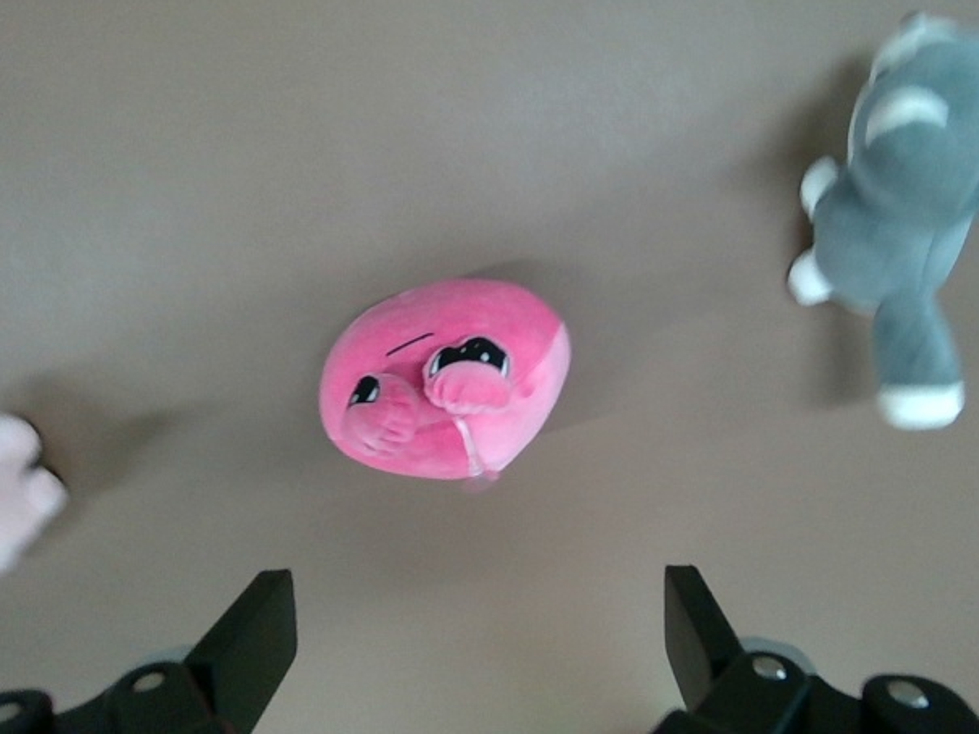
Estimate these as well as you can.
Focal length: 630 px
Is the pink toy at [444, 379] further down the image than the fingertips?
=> No.
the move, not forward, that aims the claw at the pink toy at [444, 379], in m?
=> 0.032 m to the left; 0.019 m up.
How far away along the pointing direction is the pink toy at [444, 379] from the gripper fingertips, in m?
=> 0.198 m.
